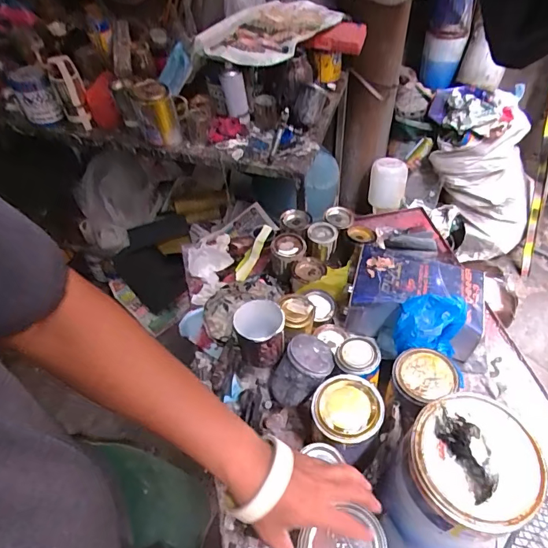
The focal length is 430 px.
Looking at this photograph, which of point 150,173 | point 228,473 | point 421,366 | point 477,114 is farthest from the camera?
point 150,173

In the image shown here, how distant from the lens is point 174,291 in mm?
1802

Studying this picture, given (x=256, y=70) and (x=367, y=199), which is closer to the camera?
(x=256, y=70)

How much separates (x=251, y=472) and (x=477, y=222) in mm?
1744

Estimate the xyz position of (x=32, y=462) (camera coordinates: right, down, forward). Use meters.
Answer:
(-0.173, 0.138, 0.333)

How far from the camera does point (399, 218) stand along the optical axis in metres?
1.086

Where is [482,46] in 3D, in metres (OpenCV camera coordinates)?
(0.734, -0.798, 1.463)

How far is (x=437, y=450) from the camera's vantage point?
1.629 ft

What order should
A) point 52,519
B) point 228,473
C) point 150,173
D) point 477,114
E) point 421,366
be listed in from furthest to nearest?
point 150,173
point 477,114
point 421,366
point 228,473
point 52,519

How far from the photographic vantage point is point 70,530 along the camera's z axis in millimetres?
336

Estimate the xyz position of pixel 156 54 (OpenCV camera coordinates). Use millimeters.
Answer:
(-358, -683, 1425)

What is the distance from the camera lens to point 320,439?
601mm

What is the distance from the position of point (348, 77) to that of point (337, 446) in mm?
1373

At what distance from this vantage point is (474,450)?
0.493 m

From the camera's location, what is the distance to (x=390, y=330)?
32.65 inches

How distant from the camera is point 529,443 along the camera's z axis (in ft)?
1.619

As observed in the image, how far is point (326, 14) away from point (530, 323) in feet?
4.538

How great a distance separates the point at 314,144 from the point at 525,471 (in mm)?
1035

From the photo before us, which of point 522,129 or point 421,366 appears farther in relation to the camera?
point 522,129

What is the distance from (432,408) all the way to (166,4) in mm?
1657

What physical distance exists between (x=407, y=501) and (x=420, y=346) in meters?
0.253

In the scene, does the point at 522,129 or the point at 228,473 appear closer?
the point at 228,473

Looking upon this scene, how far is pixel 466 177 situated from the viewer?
174.1 cm
